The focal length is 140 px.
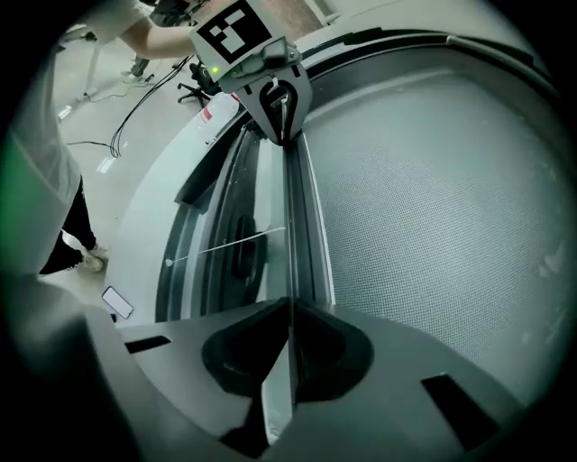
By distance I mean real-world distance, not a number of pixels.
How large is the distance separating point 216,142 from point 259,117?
42.1cm

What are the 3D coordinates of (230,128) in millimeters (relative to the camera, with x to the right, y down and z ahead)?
(-215, -371, 400)

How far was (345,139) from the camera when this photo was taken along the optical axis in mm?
234

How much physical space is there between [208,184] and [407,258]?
0.786 m

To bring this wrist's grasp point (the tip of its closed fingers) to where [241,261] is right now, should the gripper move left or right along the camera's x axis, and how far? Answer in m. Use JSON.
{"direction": "left", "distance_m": 0.073}

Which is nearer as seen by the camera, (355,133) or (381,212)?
(381,212)

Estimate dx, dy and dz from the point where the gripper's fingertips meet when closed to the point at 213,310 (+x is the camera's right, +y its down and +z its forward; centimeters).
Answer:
(-10.9, 6.7, 6.6)

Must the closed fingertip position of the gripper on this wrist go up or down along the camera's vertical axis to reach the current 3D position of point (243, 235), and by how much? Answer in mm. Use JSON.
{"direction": "up", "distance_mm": 44}

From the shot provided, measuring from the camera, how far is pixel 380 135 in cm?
19.0

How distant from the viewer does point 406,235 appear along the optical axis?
13.3 cm

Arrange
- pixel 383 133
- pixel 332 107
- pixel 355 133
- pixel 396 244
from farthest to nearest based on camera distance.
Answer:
pixel 332 107 > pixel 355 133 > pixel 383 133 > pixel 396 244

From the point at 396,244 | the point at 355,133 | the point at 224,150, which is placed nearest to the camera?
the point at 396,244

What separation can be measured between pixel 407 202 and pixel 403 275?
0.091m

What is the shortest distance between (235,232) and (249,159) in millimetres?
224

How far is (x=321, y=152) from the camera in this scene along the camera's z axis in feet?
0.853

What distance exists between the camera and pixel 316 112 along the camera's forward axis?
314 mm

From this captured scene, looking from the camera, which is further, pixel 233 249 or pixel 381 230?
pixel 233 249

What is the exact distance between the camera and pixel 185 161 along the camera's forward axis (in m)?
0.757

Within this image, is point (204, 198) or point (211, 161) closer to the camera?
point (211, 161)

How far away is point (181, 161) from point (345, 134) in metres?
1.039

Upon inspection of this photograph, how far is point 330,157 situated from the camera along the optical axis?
240 millimetres

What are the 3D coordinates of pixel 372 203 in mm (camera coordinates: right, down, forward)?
(110, -37, 162)

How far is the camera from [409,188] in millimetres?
142

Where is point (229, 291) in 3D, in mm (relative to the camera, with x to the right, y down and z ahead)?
(-95, 96, 194)

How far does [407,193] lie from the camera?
0.466 ft

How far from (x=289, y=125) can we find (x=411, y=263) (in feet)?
0.793

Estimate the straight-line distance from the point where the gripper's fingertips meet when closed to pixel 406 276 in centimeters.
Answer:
14.6
